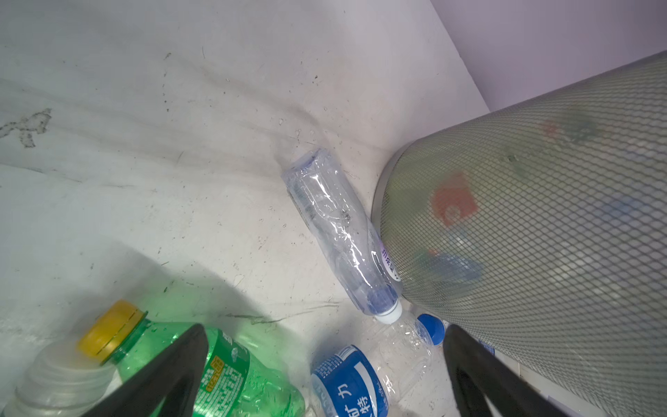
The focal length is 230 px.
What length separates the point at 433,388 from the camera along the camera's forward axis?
1.123ft

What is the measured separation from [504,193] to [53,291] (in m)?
0.304

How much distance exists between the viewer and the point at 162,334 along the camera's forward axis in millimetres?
148

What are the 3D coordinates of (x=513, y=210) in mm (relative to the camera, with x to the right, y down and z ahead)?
(120, 4, 151)

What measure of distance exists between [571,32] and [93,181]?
527 mm

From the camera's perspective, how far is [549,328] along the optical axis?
14.5 centimetres

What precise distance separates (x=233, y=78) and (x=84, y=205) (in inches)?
5.55

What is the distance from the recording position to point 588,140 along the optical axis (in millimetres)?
126

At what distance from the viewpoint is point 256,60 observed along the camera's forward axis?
0.215m

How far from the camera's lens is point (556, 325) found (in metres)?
0.141

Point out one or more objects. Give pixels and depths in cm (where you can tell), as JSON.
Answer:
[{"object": "green bottle", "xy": [230, 371], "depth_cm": 15.4}, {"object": "clear bottle", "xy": [339, 230]}, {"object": "bin", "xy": [541, 216], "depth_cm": 13.7}]

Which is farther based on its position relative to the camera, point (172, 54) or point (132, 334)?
point (172, 54)

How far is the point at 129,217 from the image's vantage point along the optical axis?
17.1 centimetres

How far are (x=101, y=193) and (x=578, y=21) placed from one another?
0.523 metres

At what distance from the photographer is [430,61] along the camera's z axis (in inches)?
13.14

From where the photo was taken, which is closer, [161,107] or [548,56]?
[161,107]

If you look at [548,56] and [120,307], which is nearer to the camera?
[120,307]

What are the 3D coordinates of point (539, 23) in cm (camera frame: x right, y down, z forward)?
(27.8, -22.2, 30.6)
